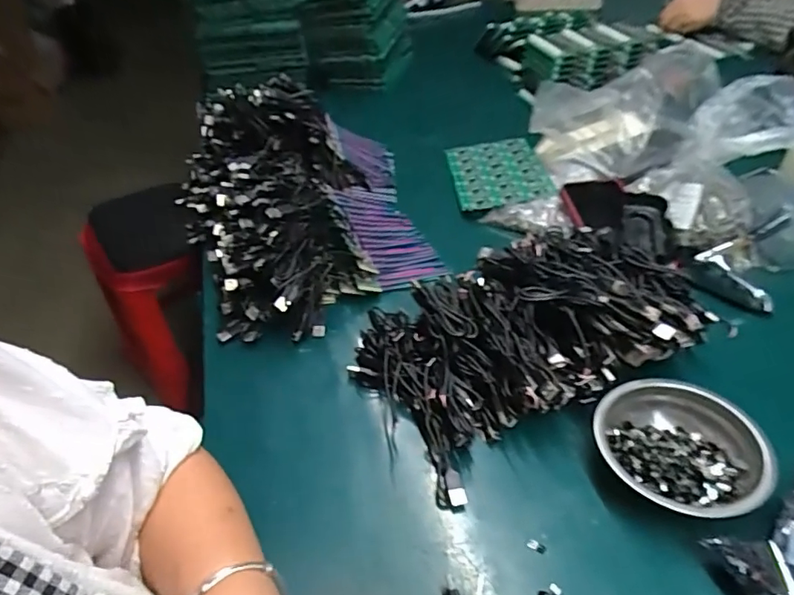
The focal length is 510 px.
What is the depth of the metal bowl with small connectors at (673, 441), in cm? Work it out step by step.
Edges: (596, 407), (772, 494)
Actual size ≈ 16.7 cm
Size in the image = √((772 − 596)² + (494 − 407)²) = 196 px
Depth = focal length × actual size ÷ size in the image = 510 × 16.7 ÷ 196 = 43.5 cm
